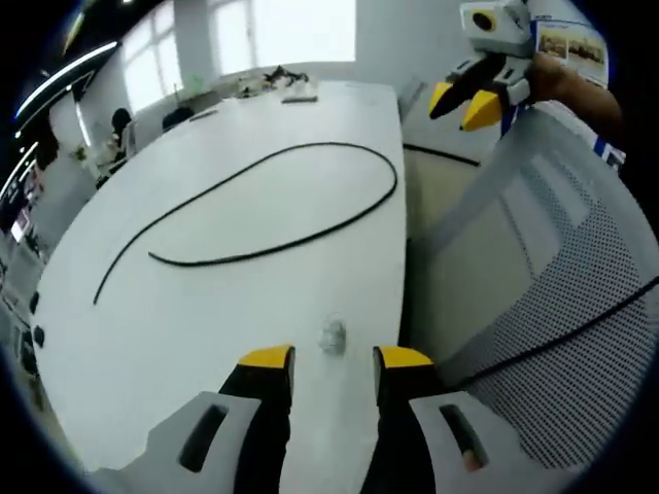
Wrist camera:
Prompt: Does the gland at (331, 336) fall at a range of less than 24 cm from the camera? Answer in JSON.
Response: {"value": true}

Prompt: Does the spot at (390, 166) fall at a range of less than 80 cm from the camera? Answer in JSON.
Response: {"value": true}

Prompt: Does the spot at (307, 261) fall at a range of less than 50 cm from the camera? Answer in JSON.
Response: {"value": true}

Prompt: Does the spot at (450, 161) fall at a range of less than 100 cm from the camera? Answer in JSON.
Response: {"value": false}

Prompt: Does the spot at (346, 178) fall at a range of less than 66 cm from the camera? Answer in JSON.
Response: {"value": true}

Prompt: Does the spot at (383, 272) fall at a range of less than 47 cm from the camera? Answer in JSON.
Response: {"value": true}

